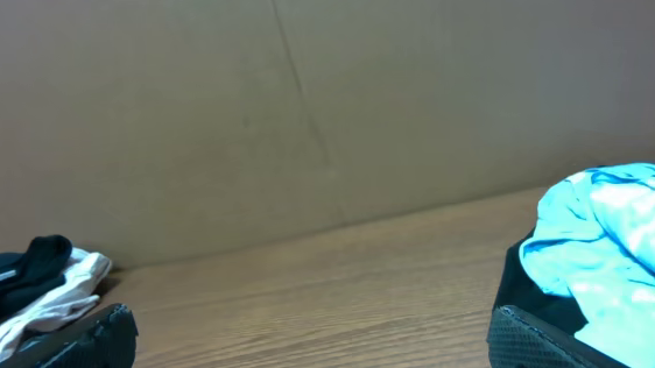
The actual distance between the point at (99, 84) and the point at (202, 82) is close to 0.180 m.
Relative to the camera, the point at (600, 165) sits at a depth of 0.571 m.
Out of the point at (202, 82) and the point at (544, 247), closest to the camera is the point at (544, 247).
The extra depth of the point at (99, 84) over the point at (529, 287) is 0.219 m.
